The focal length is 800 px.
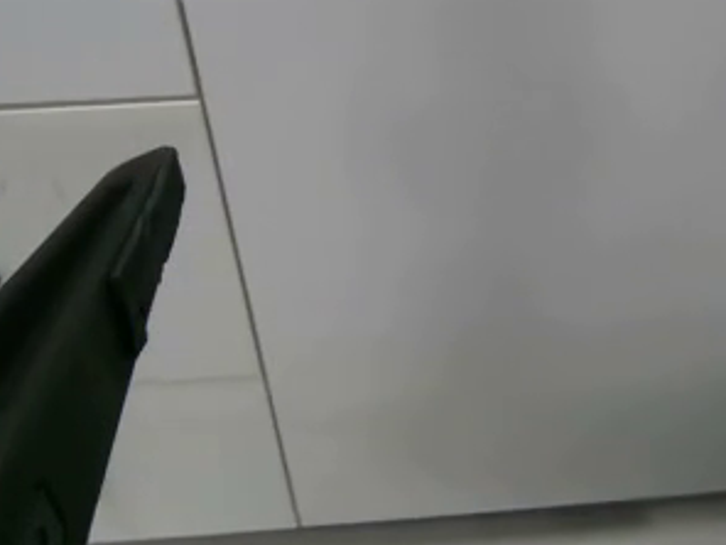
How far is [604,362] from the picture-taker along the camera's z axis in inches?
21.36

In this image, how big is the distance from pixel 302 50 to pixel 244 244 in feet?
0.42

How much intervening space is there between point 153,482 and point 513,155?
1.281ft

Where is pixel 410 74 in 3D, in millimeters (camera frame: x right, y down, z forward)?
(23, -95, 381)

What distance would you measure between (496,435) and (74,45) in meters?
0.40

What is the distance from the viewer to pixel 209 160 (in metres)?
0.42

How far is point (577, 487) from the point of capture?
66.0cm

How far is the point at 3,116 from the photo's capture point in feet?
1.31

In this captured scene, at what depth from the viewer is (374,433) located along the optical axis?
0.59 meters

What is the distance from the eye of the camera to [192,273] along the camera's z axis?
1.556 feet

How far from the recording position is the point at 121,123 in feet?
1.31

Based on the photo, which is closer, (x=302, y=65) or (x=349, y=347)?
(x=302, y=65)

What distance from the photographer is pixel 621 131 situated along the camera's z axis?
406 millimetres

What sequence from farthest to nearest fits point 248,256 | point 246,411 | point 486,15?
point 246,411 > point 248,256 > point 486,15

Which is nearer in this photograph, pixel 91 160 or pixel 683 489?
pixel 91 160

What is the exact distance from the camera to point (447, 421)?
1.924 ft

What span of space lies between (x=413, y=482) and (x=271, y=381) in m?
0.17

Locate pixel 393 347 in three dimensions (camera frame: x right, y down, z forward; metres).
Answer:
(0.021, 0.048, 0.525)

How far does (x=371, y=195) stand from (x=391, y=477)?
11.32 inches

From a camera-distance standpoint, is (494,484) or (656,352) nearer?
(656,352)

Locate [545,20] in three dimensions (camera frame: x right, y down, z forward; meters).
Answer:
(0.085, -0.117, 0.361)

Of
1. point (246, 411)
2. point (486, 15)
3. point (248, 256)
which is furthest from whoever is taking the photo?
point (246, 411)

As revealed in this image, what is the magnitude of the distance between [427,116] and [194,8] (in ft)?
0.40
